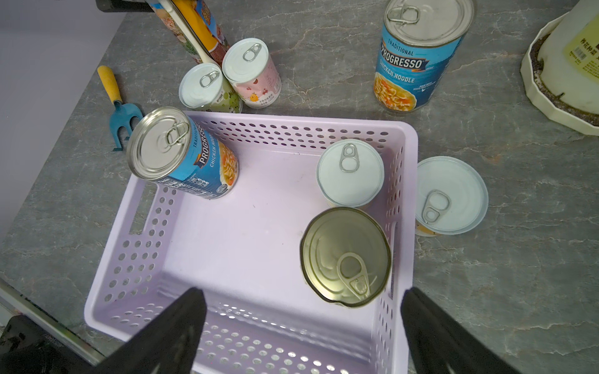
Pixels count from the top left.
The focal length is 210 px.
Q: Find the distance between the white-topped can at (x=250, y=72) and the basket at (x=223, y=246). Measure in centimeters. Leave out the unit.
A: 24.0
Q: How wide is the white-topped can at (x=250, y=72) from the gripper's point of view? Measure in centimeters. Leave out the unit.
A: 6.9
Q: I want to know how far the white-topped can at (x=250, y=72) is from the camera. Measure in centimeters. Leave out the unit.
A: 30.6
